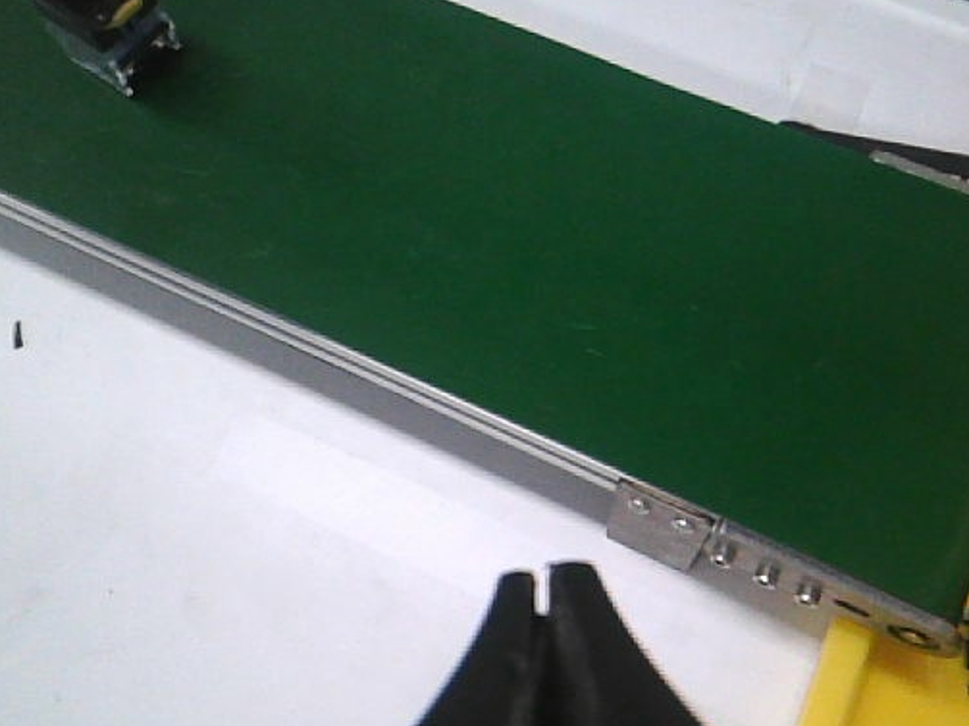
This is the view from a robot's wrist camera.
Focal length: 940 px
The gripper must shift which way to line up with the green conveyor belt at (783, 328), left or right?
right
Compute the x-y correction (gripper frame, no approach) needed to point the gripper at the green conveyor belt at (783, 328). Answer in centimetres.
8.1 cm right, 2.3 cm down
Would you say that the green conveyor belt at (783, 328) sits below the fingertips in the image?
no
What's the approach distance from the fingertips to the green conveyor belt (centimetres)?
20.6 cm
